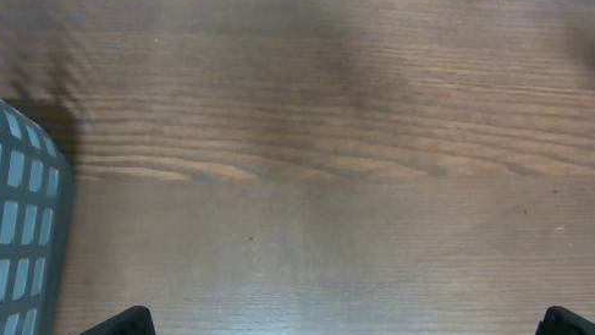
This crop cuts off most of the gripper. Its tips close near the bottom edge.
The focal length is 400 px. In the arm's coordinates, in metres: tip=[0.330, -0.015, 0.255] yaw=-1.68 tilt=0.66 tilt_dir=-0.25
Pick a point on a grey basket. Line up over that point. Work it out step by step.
Grey basket: at (10, 170)
Going straight down, the gripper lands at: (308, 285)
Gap right in the image ≈ -0.193 m
Gap up in the image ≈ 0.073 m
Image right, in the arm's axes = (cos(yaw), sin(yaw)) = (cos(-1.68), sin(-1.68)) = (-0.109, -0.994)
Image up, in the arm's axes = (-sin(yaw), cos(yaw)) = (0.994, -0.109)
Move = gap right * image right + gap up * image up = -0.193 * (-0.109, -0.994) + 0.073 * (0.994, -0.109) = (0.094, 0.184) m
Goal = tip + move = (0.330, -0.015) + (0.094, 0.184) = (0.424, 0.169) m
Distance to move = sqrt(0.094^2 + 0.184^2) = 0.207 m
Lined up before moving (within 0.02 m)? 0.207 >= 0.02, so no
